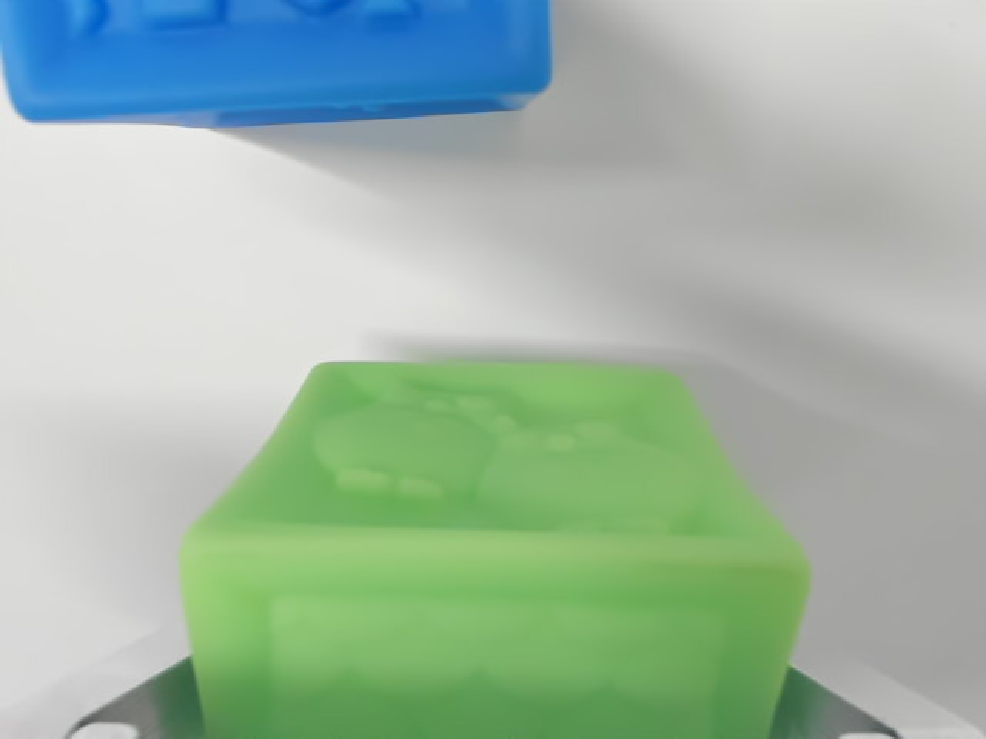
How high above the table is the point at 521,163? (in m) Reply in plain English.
Its height is 0.000m.
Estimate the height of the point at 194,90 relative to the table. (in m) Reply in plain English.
It's 0.050m up.
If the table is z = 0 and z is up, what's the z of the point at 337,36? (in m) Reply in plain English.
Its height is 0.050m.
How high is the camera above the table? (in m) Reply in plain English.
The camera is at 0.134m.
